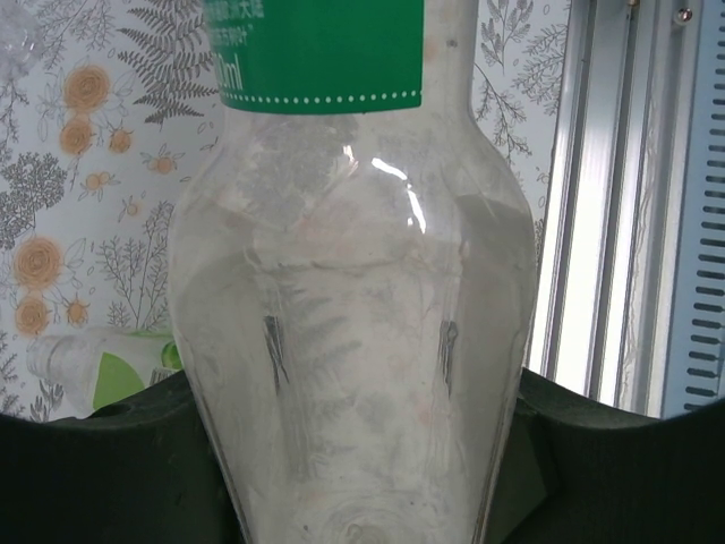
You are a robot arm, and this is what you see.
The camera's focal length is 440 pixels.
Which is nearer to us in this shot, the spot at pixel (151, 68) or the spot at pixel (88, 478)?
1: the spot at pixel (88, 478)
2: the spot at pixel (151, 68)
1
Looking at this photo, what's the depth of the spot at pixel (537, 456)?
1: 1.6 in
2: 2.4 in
2
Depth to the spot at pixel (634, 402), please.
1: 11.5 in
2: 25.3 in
1
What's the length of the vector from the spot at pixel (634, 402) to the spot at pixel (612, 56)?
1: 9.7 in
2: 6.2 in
1
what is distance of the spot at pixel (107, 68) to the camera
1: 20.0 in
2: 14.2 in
2
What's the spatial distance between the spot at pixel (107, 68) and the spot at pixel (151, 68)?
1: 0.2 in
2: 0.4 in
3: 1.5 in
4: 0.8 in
3
